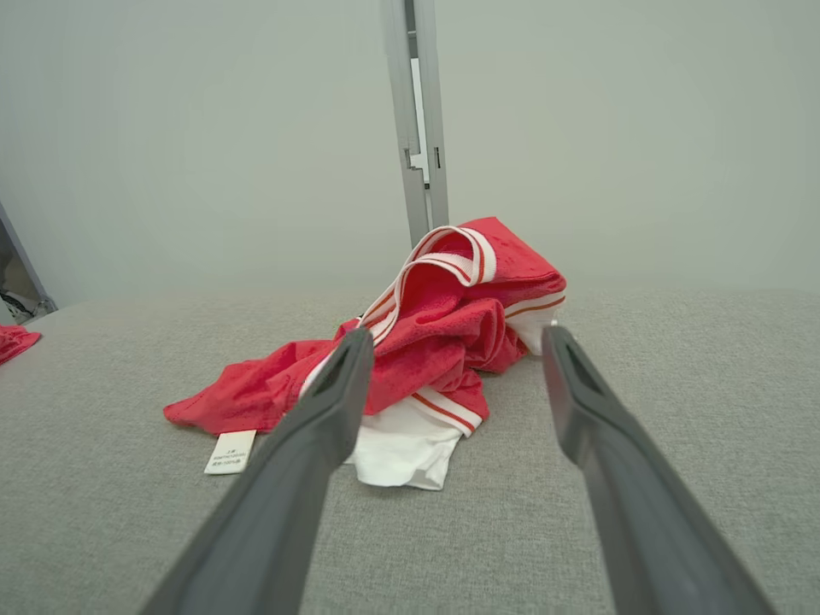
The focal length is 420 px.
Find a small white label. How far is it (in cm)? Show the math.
Location: (231, 453)
Endpoints: (223, 473), (237, 431)
Size in pixels = sqrt((237 - 223)^2 + (473 - 431)^2) = 44 px
Actual size: about 2.9 cm
Distance = focal length * actual size / size in pixels = 420 * 2.9 / 44 = 27.7 cm
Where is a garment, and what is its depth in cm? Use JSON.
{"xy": [462, 313], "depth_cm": 26.2}
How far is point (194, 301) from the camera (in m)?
0.552
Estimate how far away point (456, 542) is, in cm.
22.4
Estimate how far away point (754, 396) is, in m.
0.302
